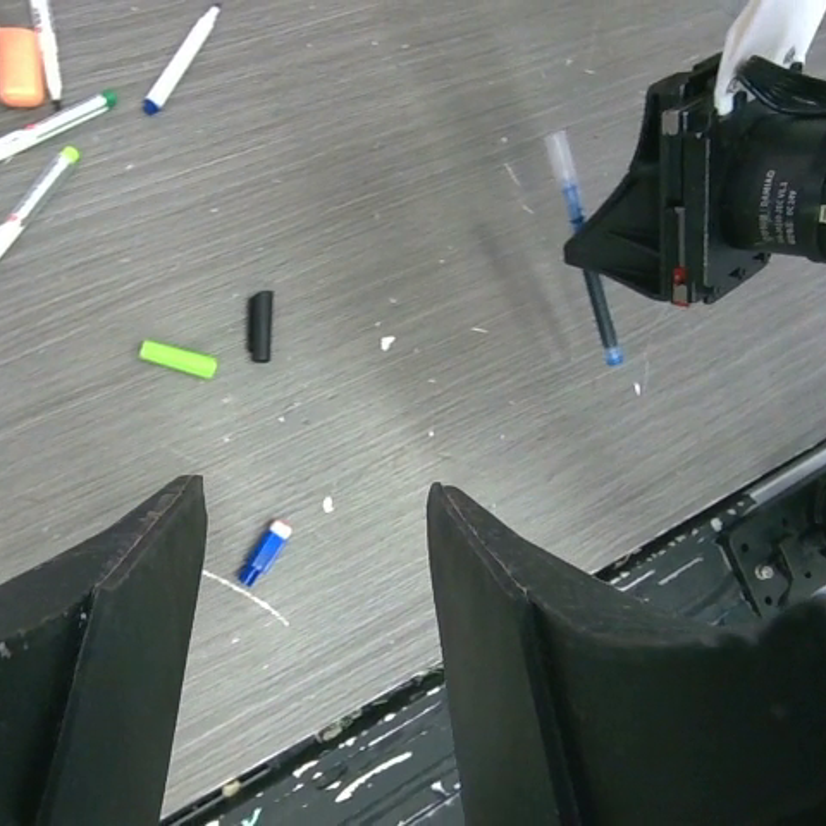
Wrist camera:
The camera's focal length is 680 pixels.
In the camera view, which side of the white pen at <157, 98>, right or left, faces toward the gripper? Answer: right
To move the white pen at <157, 98> off the picture by the shortest route, should it be slid left or right? Answer: left
